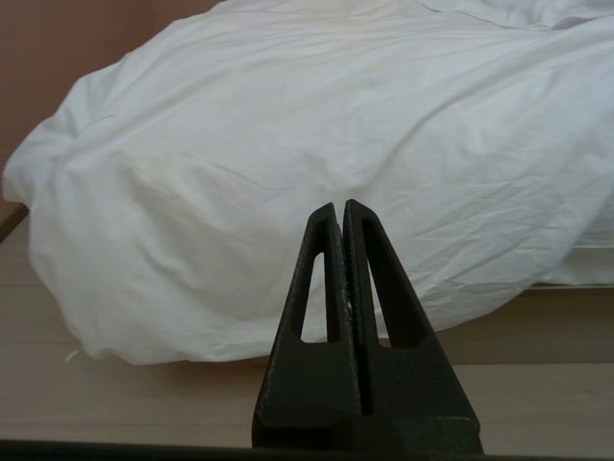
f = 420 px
* **nearer the camera, the surface at [231, 436] or the surface at [608, 102]:** the surface at [608, 102]
* **depth order the surface at [426, 255] vs the surface at [504, 428] - farther:** the surface at [504, 428]
* **nearer of the surface at [493, 331] and the surface at [151, 228]:** the surface at [151, 228]
* **the surface at [222, 291] distance to camera:** 55.4 cm
* **the surface at [151, 228] distance from the surface at [222, 291]:** 12.4 cm
* **estimated 3D distance, the surface at [493, 331] to the surface at [426, 255]:** 42.7 cm
